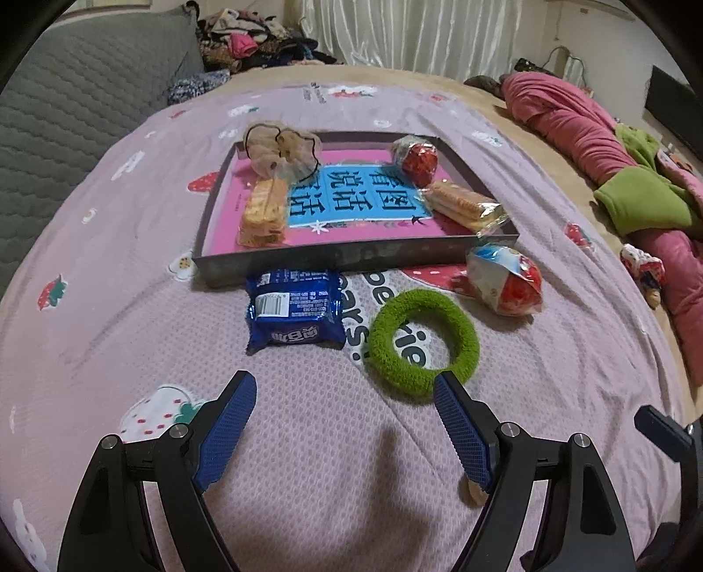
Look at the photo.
Estimate the camera's range to the blue snack packet at [295, 310]. (in mm)
Answer: 179
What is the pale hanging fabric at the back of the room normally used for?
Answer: Covering a window.
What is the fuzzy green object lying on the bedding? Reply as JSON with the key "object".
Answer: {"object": "fuzzy ring"}
What distance separates the spot at [279, 218] from the blue snack packet at [295, 310]? (in mm)
Answer: 94
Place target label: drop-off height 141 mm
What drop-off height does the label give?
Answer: The label gives a drop-off height of 141 mm.
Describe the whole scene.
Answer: A bed with a pink strawberry-patterned sheet has a shallow box and several small items on it, with black gripper jaws in the foreground. Pink and green bedding is bunched up on the right, and a pile of clothes sits at the back near a pale curtain.
which one is more distant the spot at [166, 362] or the tray at [351, 258]
Answer: tray at [351, 258]
